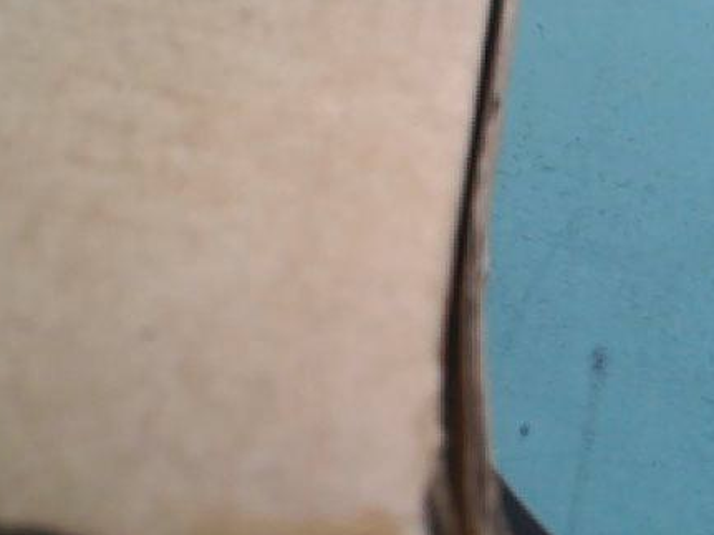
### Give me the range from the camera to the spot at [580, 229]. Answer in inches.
Roughly 11.8 in.

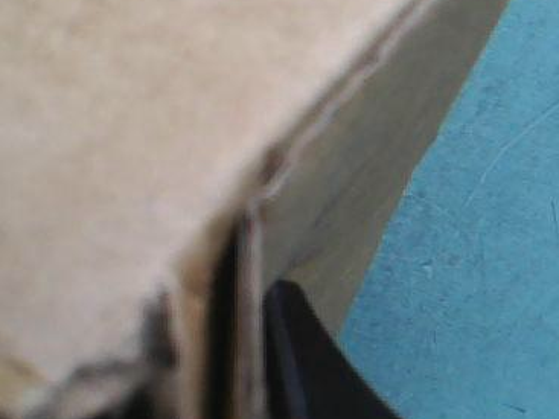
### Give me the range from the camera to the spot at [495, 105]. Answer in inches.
Roughly 10.8 in.

